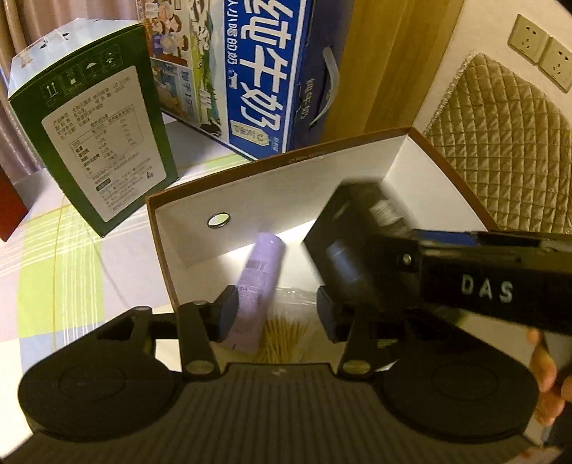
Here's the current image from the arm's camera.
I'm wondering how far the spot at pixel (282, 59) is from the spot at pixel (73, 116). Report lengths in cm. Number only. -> 18.6
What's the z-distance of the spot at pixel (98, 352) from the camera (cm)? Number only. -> 5.6
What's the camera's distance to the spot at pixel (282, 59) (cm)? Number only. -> 20.1
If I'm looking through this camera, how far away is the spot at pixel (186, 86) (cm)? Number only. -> 30.6
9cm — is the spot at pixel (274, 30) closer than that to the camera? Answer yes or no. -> No
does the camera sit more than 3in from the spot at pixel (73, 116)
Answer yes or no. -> Yes
